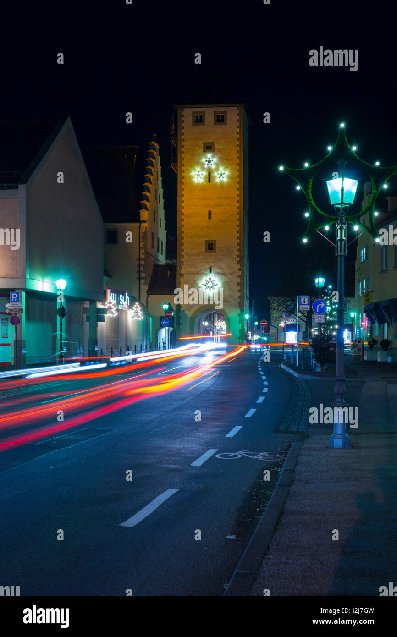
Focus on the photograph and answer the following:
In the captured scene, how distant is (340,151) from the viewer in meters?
11.3

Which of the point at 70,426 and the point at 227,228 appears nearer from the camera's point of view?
the point at 70,426

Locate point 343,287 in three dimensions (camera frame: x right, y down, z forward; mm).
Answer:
(2561, -548, 11062)

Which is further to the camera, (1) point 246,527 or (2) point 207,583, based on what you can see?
(1) point 246,527

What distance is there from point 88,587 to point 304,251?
66849mm

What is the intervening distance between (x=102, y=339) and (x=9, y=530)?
136ft

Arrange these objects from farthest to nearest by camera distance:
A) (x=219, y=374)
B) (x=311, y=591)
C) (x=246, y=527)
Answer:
(x=219, y=374) → (x=246, y=527) → (x=311, y=591)

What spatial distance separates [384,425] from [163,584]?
8904 millimetres

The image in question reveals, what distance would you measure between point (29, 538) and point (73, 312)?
37.8 m

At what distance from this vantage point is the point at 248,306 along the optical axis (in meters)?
69.4

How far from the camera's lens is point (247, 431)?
1272 centimetres

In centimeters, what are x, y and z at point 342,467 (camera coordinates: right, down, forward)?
(204, 211, 887)

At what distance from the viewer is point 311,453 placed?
9977 mm

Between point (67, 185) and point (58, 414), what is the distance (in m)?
27.4

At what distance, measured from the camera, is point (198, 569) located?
5.07 metres

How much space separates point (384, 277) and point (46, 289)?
20.1m

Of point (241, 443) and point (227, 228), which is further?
point (227, 228)

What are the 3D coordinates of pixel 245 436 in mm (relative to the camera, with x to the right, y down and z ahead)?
(908, 2296, 12195)

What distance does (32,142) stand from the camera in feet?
122

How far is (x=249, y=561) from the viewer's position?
16.8 feet

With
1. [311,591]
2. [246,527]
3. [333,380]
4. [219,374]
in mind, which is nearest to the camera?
[311,591]

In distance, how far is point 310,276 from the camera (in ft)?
213

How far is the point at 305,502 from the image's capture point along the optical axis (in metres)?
7.00
